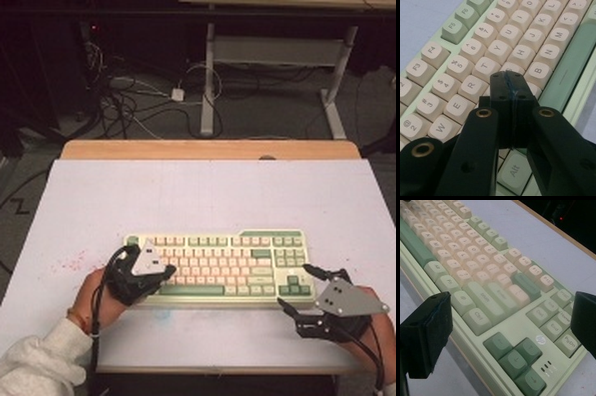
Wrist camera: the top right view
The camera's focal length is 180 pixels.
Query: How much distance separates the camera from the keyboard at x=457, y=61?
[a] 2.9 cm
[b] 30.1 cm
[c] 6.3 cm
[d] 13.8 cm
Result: [d] 13.8 cm
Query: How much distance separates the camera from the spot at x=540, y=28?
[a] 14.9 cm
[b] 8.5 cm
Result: [a] 14.9 cm
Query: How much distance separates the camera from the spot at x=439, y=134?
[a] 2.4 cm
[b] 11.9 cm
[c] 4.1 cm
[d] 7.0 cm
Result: [b] 11.9 cm
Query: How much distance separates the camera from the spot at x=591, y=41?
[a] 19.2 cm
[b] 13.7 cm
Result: [b] 13.7 cm
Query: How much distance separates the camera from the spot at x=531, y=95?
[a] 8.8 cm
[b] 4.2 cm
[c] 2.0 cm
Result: [a] 8.8 cm
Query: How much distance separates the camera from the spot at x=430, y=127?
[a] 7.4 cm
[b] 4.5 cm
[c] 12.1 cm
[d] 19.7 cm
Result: [c] 12.1 cm
